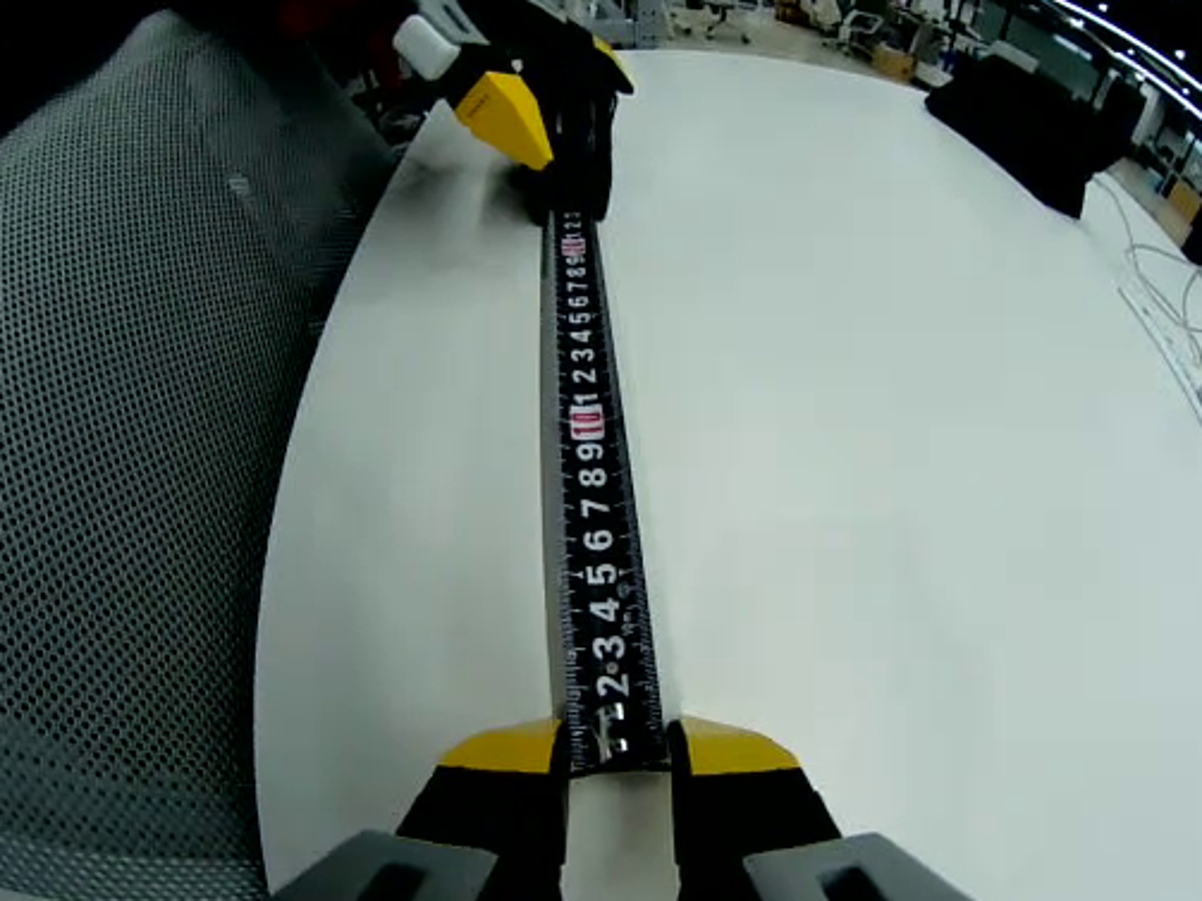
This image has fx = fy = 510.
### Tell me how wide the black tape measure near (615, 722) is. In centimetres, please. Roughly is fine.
2 centimetres, roughly.

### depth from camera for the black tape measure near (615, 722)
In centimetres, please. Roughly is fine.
Somewhere near 11 centimetres.

